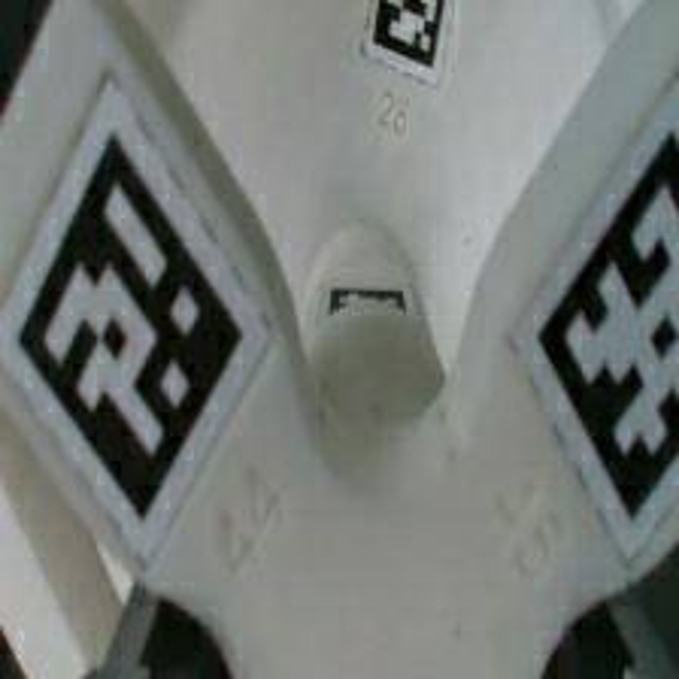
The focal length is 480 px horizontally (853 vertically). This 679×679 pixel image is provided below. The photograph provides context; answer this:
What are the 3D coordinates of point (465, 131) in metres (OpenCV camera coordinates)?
(0.039, -0.037, 0.155)

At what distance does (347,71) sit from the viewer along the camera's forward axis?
15.2 cm

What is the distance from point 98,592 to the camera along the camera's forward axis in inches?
6.64

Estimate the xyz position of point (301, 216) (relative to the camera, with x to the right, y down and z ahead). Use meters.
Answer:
(-0.014, -0.022, 0.160)

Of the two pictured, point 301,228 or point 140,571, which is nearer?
point 140,571

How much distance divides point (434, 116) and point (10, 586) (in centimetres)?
16.2

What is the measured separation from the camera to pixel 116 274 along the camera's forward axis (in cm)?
5.6

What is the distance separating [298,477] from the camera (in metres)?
0.062

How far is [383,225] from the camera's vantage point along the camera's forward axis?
160 millimetres

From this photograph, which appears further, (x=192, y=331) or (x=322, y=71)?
(x=322, y=71)

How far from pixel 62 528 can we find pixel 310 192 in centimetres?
10.6

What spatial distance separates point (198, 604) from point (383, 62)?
0.116 metres

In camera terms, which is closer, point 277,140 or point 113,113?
point 113,113

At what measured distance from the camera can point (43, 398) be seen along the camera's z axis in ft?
0.191

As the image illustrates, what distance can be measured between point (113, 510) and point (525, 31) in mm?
140

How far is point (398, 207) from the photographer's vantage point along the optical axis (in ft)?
0.523

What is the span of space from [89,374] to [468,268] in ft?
0.422

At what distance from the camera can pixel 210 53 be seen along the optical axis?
0.151 metres

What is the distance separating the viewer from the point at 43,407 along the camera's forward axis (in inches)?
2.30

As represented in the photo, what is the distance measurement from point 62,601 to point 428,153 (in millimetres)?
146

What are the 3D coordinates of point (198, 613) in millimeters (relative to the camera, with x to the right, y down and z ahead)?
(-20, 21, 65)
